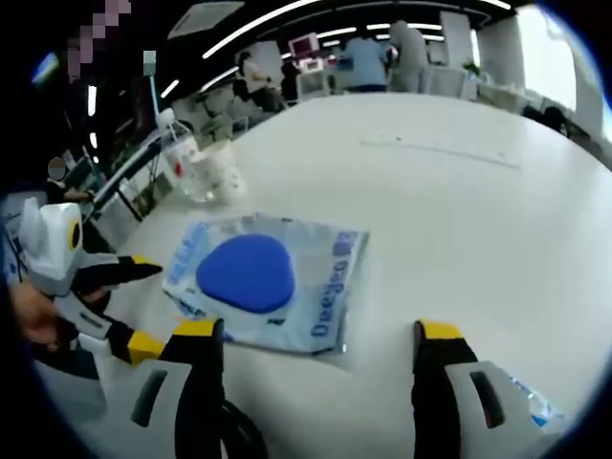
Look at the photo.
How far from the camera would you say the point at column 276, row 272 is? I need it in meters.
0.160
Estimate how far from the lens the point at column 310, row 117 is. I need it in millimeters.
552
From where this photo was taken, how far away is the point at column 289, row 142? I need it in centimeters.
41.5
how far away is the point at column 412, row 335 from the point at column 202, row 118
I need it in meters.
5.776
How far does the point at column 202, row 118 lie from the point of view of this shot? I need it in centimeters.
401.3
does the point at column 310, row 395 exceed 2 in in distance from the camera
yes
